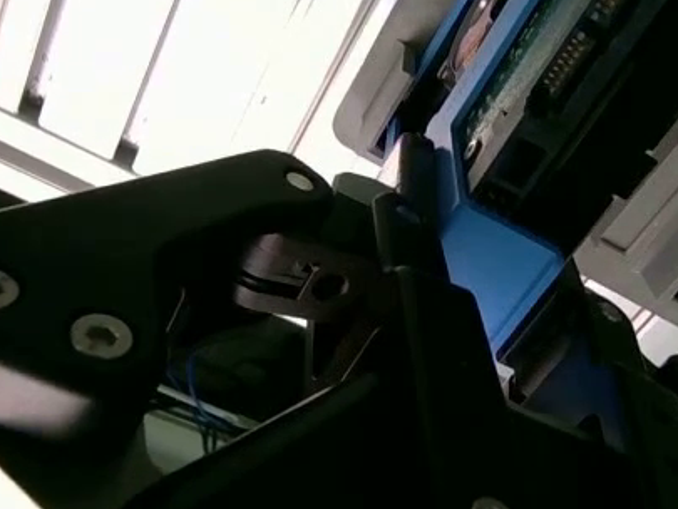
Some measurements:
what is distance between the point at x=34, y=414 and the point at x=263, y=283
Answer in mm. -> About 45 millimeters.
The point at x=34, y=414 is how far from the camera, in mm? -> About 68 millimeters.
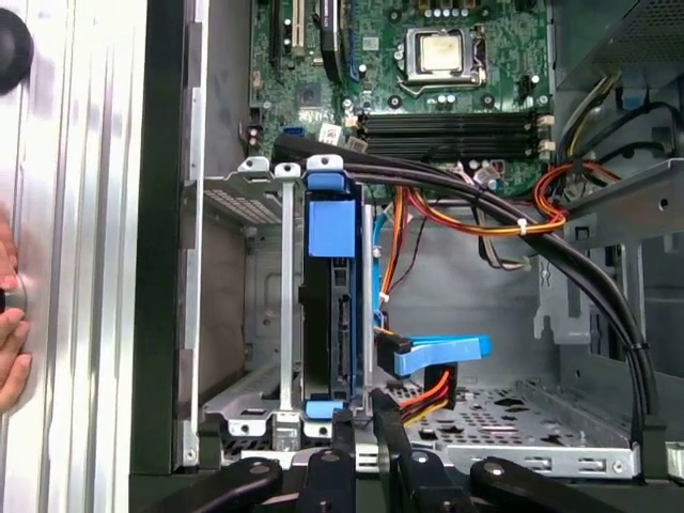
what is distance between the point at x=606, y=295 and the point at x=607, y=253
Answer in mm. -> About 131 millimeters.
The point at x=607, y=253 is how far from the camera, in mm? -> About 331 millimeters.
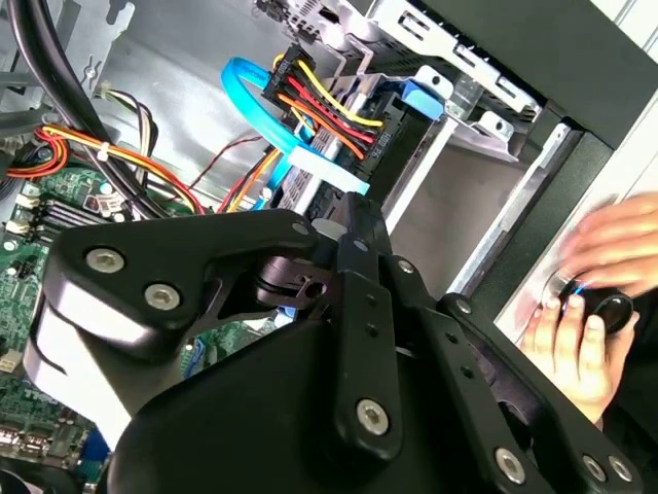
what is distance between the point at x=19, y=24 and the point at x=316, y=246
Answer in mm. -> About 153 millimeters.
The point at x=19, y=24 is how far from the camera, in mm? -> About 158 millimeters.
